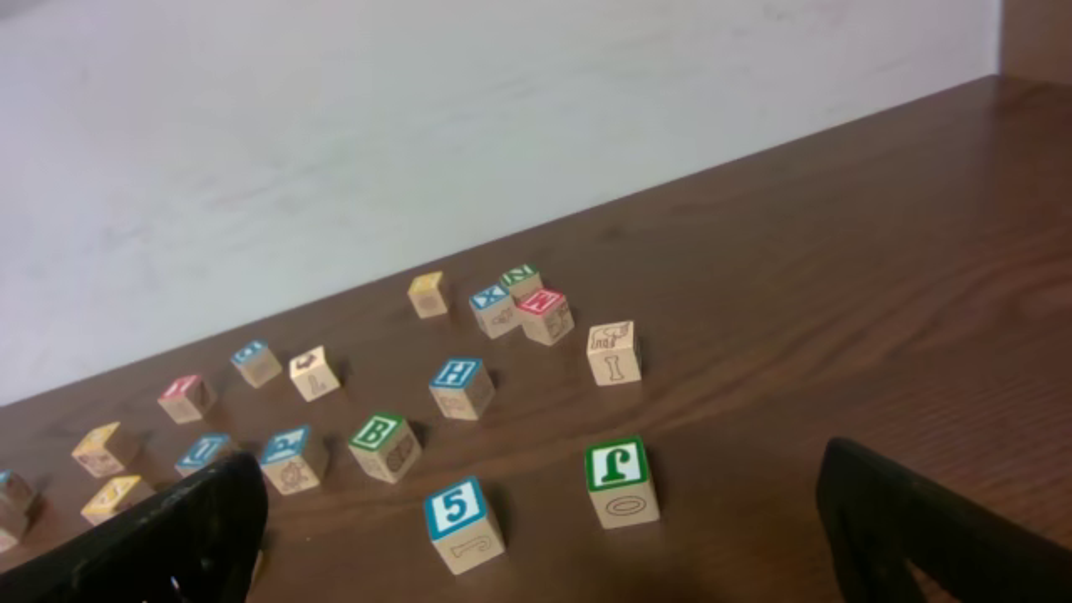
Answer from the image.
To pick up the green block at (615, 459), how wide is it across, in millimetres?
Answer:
30mm
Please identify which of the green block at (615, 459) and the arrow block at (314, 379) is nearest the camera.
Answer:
the green block
